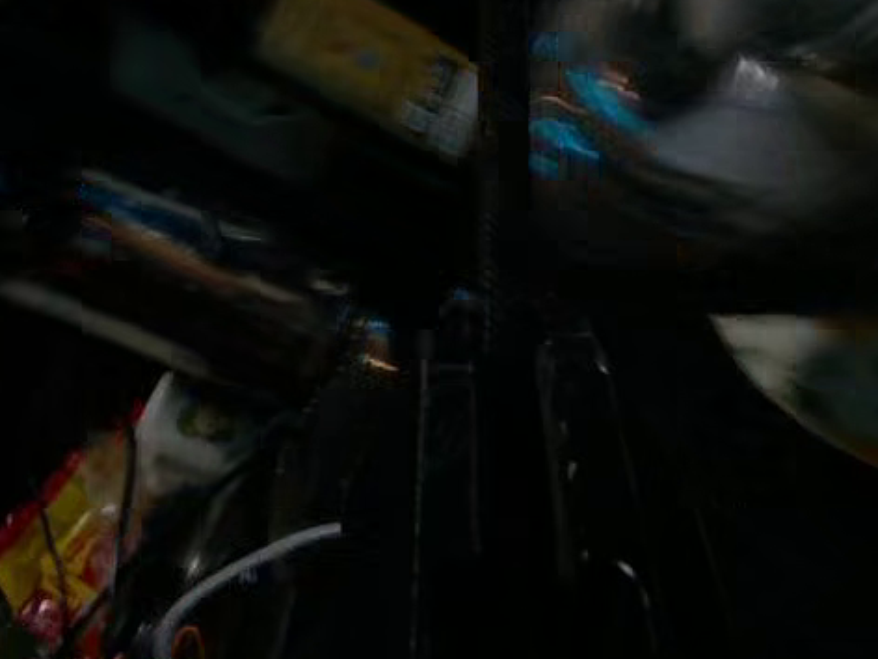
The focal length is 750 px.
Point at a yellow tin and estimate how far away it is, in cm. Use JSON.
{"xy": [376, 54], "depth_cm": 45.7}
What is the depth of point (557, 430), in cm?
7.5
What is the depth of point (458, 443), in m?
0.07
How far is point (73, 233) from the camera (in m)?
0.33
